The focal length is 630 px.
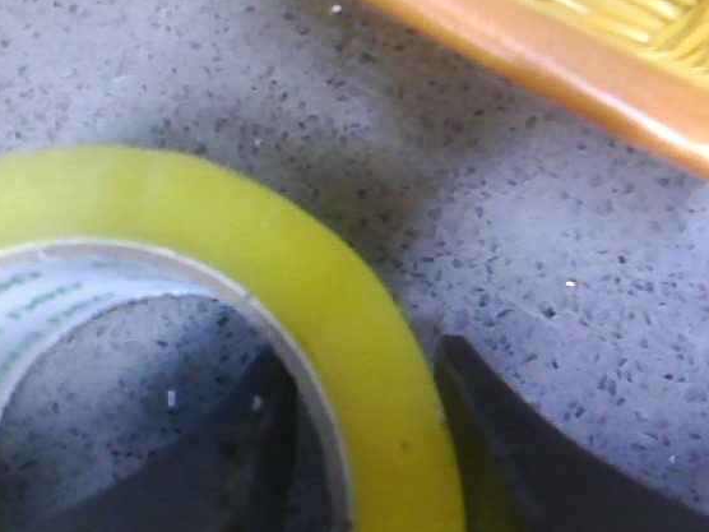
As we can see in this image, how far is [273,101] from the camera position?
0.148 m

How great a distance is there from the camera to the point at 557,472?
0.229ft

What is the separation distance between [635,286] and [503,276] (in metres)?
0.029

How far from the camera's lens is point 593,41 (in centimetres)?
8.6

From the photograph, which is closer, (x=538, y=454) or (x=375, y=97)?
(x=538, y=454)

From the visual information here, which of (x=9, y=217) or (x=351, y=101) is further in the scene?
(x=351, y=101)

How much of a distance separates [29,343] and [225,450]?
74mm

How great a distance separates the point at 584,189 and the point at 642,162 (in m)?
0.015

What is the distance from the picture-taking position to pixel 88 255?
0.090 m

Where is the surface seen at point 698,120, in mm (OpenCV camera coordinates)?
(46, -19, 83)

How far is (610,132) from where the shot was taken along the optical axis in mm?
89

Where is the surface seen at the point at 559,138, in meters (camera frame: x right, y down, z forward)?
(0.047, -0.030, 0.144)

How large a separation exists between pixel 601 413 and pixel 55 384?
0.382 feet

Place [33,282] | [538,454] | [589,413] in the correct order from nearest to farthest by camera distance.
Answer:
[538,454]
[33,282]
[589,413]

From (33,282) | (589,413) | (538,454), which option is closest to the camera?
(538,454)

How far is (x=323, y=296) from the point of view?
90 millimetres

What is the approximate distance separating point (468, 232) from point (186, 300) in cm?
6.5

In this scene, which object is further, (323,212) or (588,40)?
(323,212)

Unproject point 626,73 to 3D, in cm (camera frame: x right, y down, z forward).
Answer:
(3.7, -2.6, 8.5)

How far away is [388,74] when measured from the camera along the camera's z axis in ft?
0.485

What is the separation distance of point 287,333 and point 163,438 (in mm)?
63

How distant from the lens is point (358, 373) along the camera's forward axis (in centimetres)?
8.9

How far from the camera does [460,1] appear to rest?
0.089 meters
